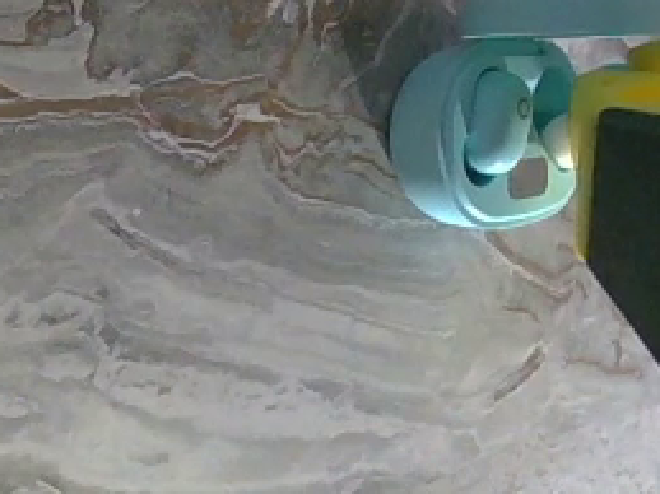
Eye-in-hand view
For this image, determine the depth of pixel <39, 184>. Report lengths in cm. Approximately 15.4 cm.
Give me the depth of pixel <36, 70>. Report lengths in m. That's 0.151 m.
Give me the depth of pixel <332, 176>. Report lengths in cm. 20.5 cm from the camera.
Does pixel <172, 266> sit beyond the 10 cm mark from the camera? Yes.
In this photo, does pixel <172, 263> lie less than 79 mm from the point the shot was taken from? No.
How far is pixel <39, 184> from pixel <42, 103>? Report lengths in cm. Just about 1.3 cm.
